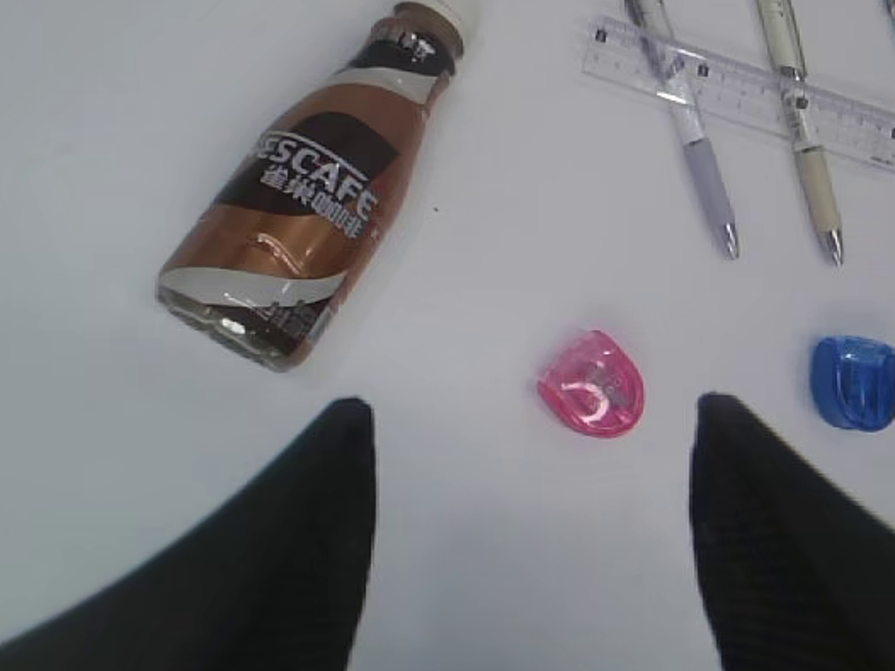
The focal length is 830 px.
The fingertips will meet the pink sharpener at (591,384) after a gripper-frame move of 0.025 m right, 0.106 m down and 0.196 m forward.
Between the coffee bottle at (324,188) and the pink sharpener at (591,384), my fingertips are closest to the coffee bottle.
